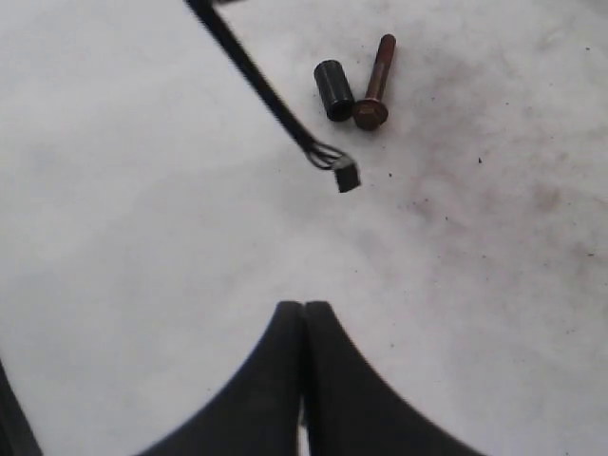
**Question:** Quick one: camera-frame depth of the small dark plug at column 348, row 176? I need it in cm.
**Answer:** 25.4 cm

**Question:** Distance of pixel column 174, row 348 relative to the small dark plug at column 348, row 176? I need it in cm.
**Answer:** 12.3 cm

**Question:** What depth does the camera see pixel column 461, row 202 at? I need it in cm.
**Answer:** 23.9 cm

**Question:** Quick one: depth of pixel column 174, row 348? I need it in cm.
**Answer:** 21.6 cm

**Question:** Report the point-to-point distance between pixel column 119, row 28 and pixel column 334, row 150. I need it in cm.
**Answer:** 19.2 cm

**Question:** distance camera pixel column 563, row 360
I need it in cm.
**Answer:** 19.7 cm

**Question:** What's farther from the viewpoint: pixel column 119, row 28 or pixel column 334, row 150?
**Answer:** pixel column 119, row 28

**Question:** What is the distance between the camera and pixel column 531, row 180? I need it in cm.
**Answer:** 24.1 cm

